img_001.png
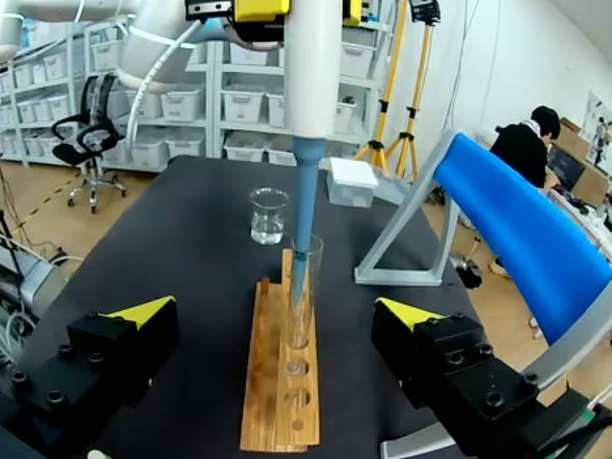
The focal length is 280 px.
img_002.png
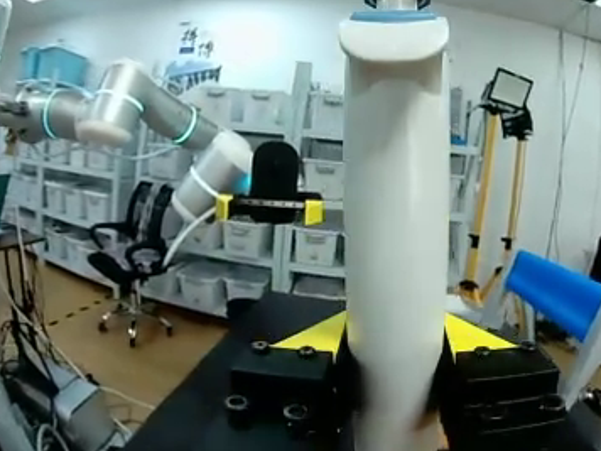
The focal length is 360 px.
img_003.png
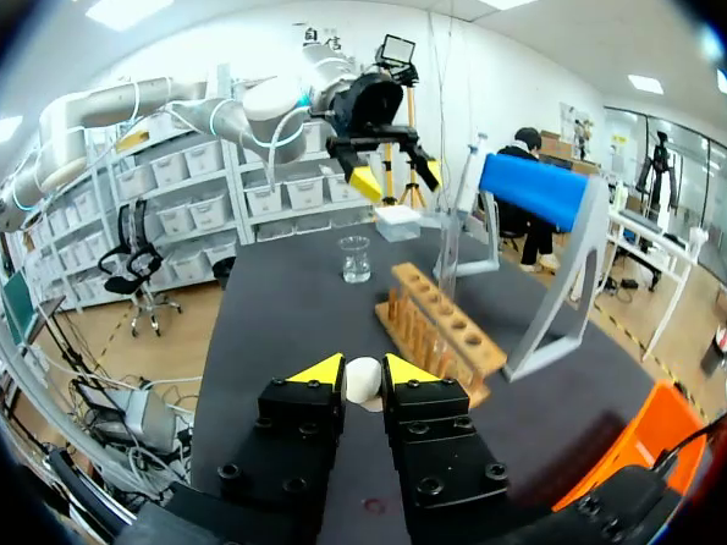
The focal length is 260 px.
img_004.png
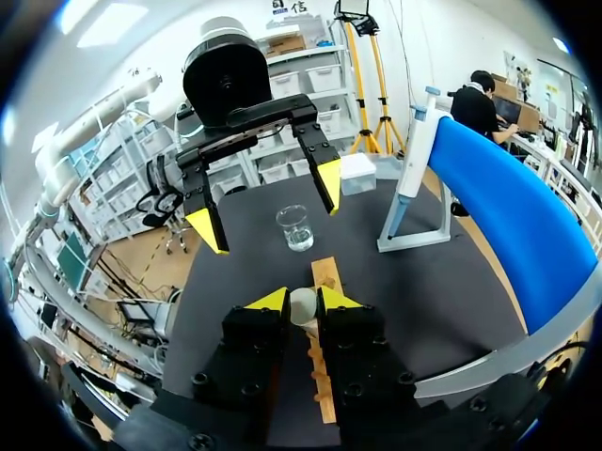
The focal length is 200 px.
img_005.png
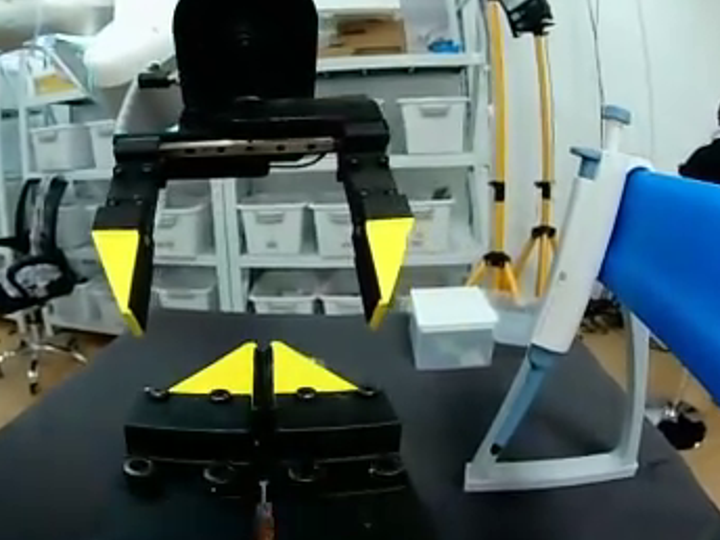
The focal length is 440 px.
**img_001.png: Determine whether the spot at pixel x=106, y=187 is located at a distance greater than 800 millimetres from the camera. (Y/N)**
Y

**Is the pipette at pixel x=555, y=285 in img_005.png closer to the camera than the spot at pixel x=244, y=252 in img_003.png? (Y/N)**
Y

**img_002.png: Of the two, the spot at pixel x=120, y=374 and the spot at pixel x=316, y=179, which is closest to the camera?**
the spot at pixel x=120, y=374

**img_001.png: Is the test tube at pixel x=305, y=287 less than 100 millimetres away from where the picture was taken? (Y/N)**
N

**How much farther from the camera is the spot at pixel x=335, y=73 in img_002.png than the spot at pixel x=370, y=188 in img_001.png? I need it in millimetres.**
1944 millimetres

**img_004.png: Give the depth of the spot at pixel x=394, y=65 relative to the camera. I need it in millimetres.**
1601 millimetres

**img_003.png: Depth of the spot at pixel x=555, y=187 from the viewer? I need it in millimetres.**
243 millimetres

